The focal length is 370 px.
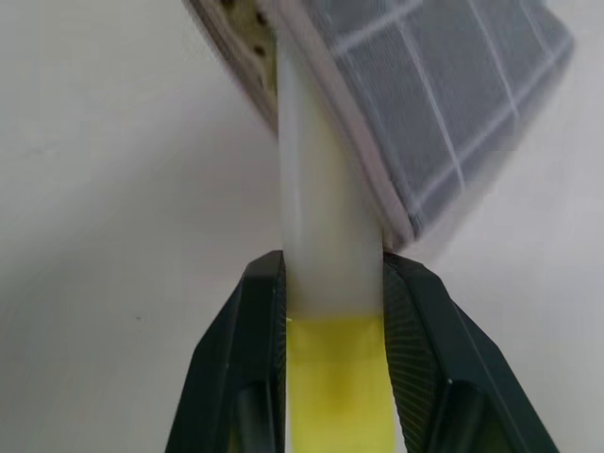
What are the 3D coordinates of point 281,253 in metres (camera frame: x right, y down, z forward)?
(-0.004, 0.006, 0.088)

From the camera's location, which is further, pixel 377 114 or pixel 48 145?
pixel 48 145

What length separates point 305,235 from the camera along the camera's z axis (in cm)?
8.3

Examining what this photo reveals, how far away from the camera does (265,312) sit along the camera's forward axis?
0.221 feet

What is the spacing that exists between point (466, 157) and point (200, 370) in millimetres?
82

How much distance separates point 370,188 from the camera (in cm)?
7.8

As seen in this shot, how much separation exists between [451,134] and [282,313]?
6.1cm

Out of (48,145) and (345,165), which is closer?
(345,165)

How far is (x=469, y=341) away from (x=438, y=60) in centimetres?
6.6

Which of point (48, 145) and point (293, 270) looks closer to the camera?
point (293, 270)

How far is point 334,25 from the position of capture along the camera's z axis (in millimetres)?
70

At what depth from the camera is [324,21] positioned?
6.9cm

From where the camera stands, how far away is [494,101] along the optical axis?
0.352ft

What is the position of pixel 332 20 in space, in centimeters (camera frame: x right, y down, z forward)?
(0.7, -3.9, 7.0)

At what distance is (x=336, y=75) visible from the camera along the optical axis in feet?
0.23

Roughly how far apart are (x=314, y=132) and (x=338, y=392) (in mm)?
60

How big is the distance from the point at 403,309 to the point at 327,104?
0.04 m

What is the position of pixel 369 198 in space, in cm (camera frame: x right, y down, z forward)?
(1.6, -0.6, 8.1)

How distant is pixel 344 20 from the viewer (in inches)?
2.83

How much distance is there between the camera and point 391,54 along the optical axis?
80 mm

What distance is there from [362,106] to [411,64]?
21mm
